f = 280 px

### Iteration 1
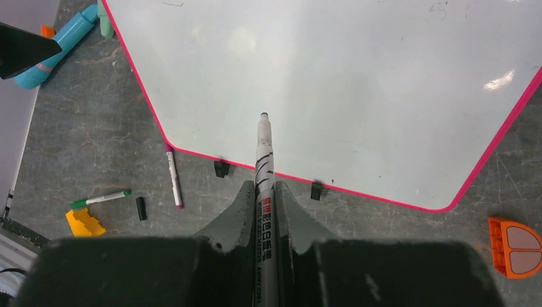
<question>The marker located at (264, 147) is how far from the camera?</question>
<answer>Around 15 centimeters.</answer>
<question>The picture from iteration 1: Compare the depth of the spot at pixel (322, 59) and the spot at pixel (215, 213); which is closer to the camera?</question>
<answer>Going with the spot at pixel (322, 59).</answer>
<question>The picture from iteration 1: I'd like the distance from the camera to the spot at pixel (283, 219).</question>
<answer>It's roughly 9 centimeters from the lens.</answer>

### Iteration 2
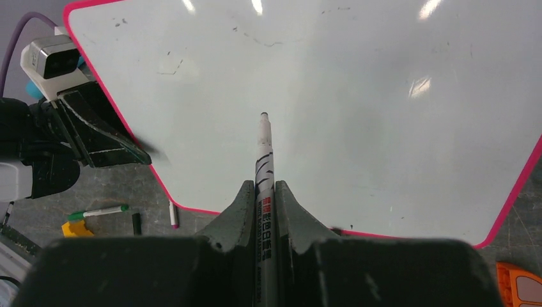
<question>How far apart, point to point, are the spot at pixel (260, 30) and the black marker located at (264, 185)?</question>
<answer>Roughly 15 centimeters.</answer>
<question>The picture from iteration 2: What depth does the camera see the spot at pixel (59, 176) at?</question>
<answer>I'd estimate 40 centimeters.</answer>

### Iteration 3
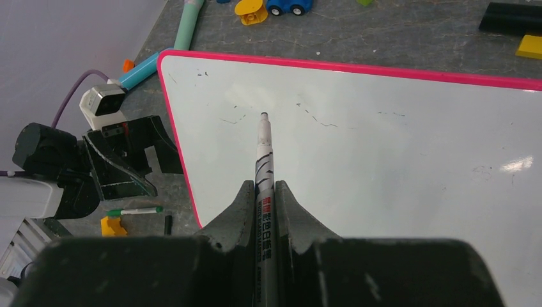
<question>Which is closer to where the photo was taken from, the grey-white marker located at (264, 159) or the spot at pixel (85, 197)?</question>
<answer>The grey-white marker located at (264, 159) is closest.</answer>
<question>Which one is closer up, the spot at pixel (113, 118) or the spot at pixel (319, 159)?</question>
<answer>The spot at pixel (319, 159), I think.</answer>
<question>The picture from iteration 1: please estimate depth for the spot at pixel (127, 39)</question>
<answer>33 centimeters or so.</answer>

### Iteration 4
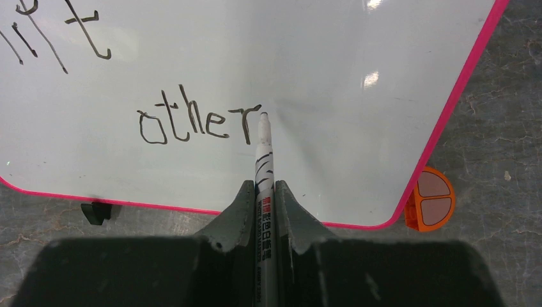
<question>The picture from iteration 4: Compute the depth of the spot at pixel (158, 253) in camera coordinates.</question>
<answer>Depth: 3 centimeters.</answer>
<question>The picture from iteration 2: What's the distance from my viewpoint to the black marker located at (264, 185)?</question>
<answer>Its depth is about 12 centimeters.</answer>
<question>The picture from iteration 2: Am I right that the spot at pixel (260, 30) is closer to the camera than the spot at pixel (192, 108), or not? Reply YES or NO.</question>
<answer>YES</answer>
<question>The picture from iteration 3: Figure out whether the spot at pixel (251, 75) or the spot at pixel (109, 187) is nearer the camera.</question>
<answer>I'd say the spot at pixel (251, 75).</answer>
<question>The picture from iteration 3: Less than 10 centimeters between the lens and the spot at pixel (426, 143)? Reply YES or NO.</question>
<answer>NO</answer>
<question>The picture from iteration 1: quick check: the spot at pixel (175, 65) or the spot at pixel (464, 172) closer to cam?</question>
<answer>The spot at pixel (464, 172) is closer.</answer>
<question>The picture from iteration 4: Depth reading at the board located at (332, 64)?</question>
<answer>Looks like 17 centimeters.</answer>
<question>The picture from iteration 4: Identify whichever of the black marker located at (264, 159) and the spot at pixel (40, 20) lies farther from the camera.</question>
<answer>It would be the spot at pixel (40, 20).</answer>
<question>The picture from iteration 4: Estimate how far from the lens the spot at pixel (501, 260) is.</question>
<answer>Depth: 29 centimeters.</answer>
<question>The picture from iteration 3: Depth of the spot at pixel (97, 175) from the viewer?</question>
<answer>I'd say 35 centimeters.</answer>
